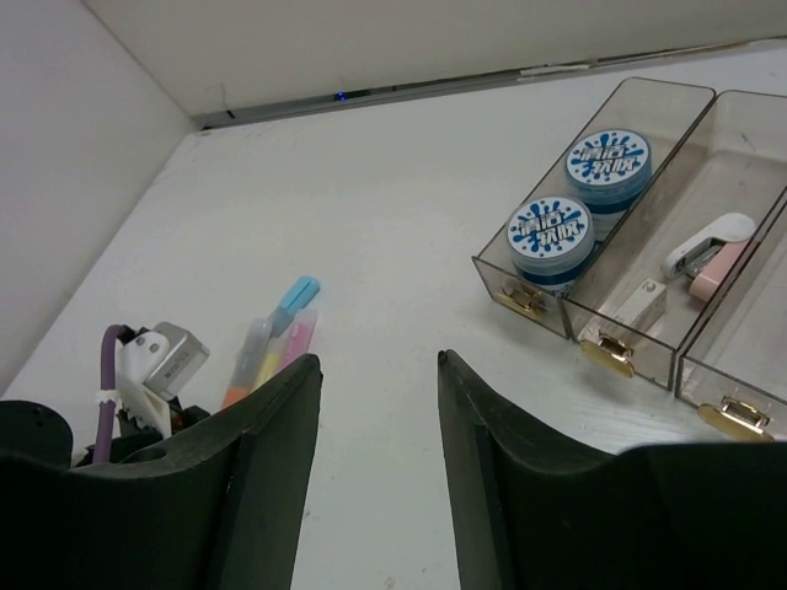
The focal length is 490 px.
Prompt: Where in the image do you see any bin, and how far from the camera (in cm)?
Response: column 670, row 92, 40.1 cm

